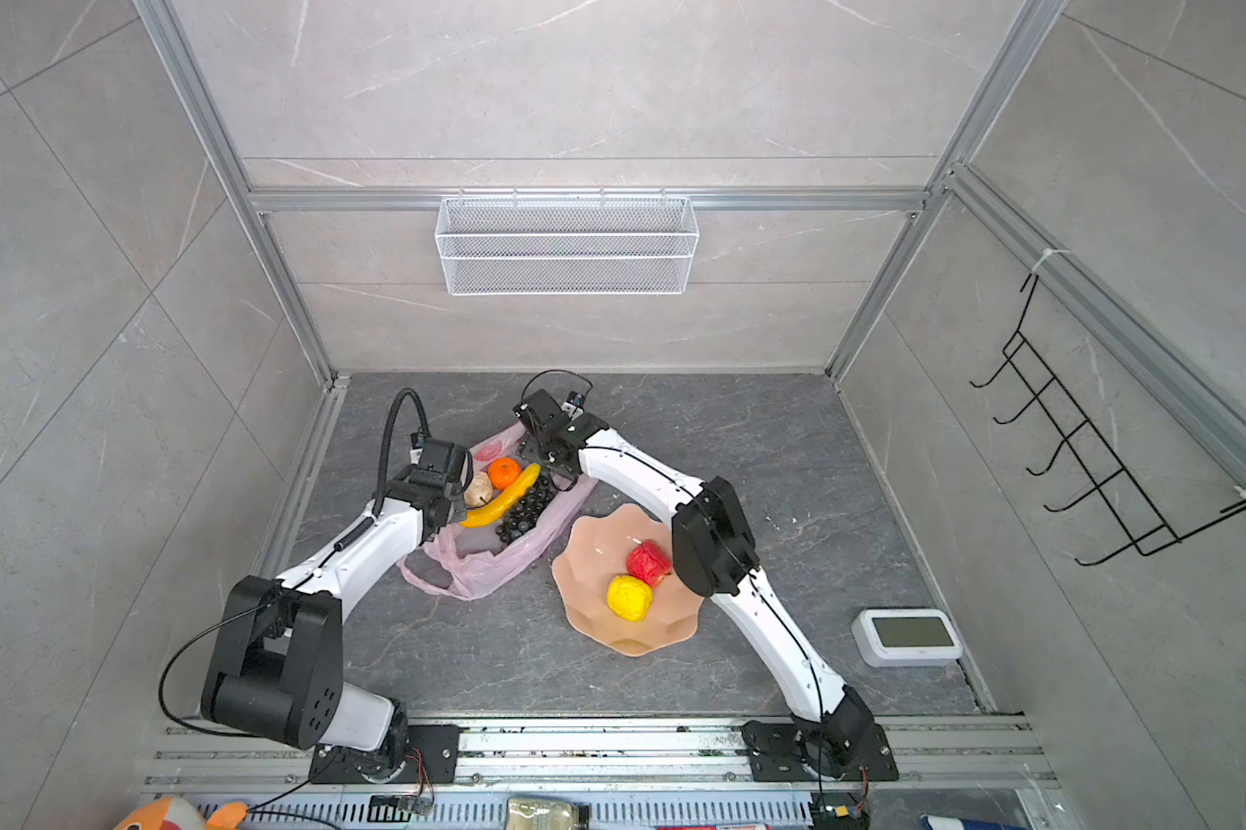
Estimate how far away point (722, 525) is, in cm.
68.3
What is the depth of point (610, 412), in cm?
116.1
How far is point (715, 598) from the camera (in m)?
0.67
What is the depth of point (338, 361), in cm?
124.9
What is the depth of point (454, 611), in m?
0.88
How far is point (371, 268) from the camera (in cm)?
106.2
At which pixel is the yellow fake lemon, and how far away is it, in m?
(627, 594), 0.838 m
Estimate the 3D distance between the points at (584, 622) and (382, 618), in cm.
33.2
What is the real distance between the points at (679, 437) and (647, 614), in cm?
39.0
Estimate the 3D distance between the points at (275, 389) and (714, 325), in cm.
91.8
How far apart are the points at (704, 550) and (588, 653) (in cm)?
32.6
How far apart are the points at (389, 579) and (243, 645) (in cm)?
48.8
